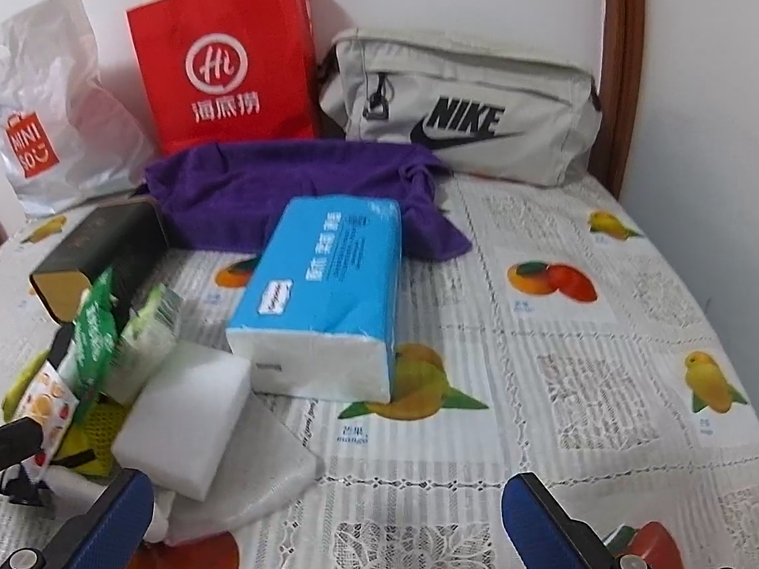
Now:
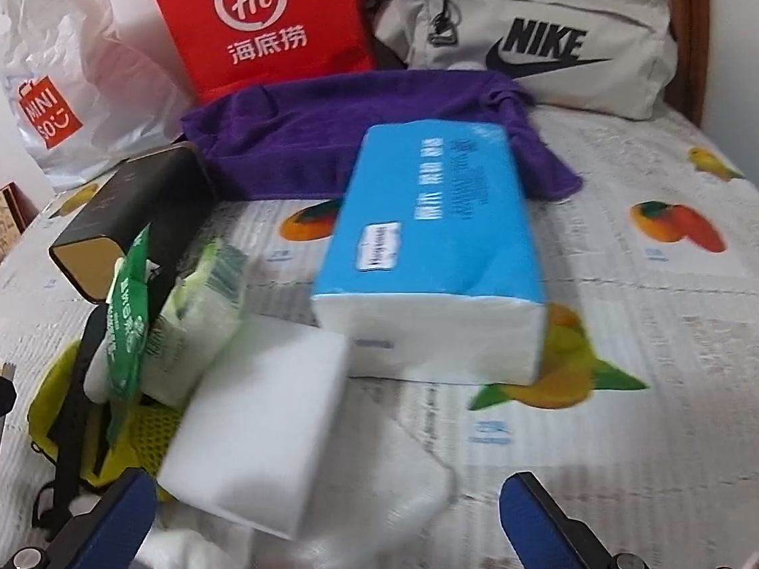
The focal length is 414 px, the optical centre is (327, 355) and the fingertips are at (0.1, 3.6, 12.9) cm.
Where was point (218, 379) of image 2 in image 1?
[157, 386]
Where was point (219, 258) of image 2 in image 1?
[163, 299]
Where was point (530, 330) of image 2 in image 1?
[379, 361]
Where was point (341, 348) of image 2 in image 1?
[246, 369]
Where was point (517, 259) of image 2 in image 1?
[372, 309]
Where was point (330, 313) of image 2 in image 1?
[239, 343]
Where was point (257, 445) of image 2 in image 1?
[182, 436]
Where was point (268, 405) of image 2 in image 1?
[191, 407]
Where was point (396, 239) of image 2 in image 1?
[287, 293]
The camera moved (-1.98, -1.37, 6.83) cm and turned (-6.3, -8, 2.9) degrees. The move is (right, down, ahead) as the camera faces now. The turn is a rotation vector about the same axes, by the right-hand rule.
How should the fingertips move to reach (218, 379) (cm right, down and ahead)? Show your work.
Match in image 1: (157, 386)
Lens distortion: too large to triangulate
Depth ~ 15.3 cm
Right of the camera = (x - centre x) * depth / focal length = (218 - 327) * 15.3 / 414 = -4.0 cm
Down from the camera = (y - centre y) * depth / focal length = (379 - 355) * 15.3 / 414 = 0.9 cm
Offset = (right, down, depth) - fingertips = (-4.0, 0.9, 15.3) - (0.1, 3.6, 12.9) = (-4.1, -2.7, 2.4) cm
Would closing now pinch that exact spot? no
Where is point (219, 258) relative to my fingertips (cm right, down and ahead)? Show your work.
Match in image 1: (163, 299)
Lens distortion: small
With the camera's turn undone = (163, 299) rotated by (6.3, 8, -2.9) degrees = (221, 262)
Parallax in y = 262 - 258 = 4 px, too small to triangulate
Depth ~ 16.6 cm
Right of the camera ~ -4.5 cm
Down from the camera ~ -4.0 cm
Offset = (right, down, depth) - fingertips = (-4.5, -4.0, 16.6) - (0.1, 3.6, 12.9) = (-4.6, -7.6, 3.7) cm
Would closing now pinch that exact spot? no
